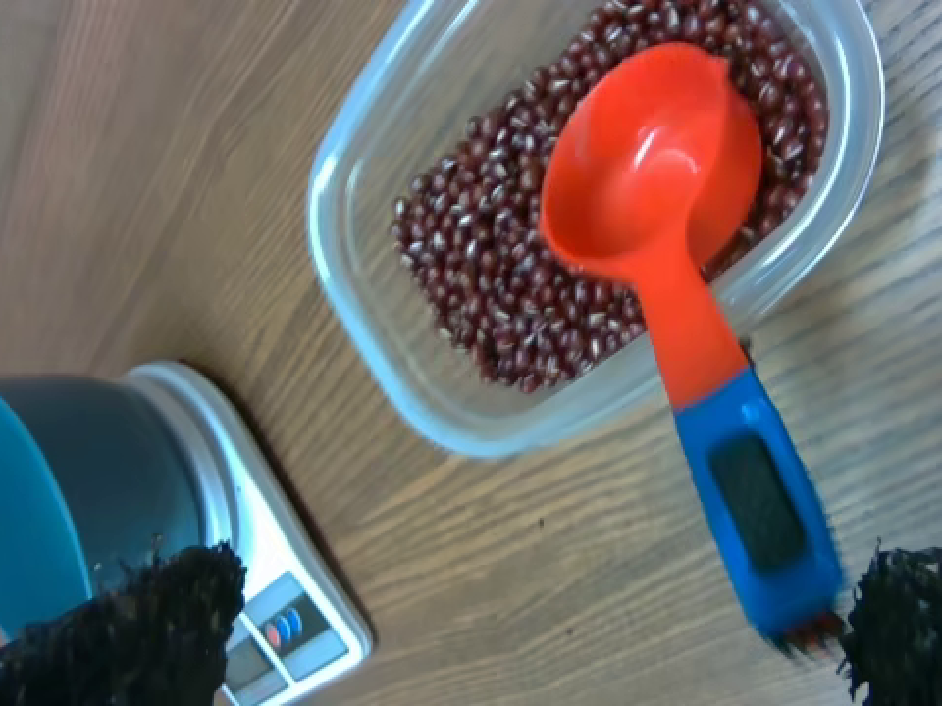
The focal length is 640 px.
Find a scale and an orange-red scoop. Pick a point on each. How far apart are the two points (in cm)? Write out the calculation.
Scale: pixel (299, 640), depth ≈ 36.0 cm
Orange-red scoop: pixel (652, 173), depth ≈ 18.1 cm
Gap across the image ≈ 27.6 cm
Depth gap = 36.0 − 18.1 = 17.9 cm
Distance = √(gap across the image² + depth gap²) = √(27.6² + 17.9²) = 32.9 cm
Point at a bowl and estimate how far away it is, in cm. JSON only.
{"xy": [462, 50], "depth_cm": 18.4}
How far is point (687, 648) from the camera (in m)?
0.252
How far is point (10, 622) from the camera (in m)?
0.361
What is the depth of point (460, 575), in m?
0.310
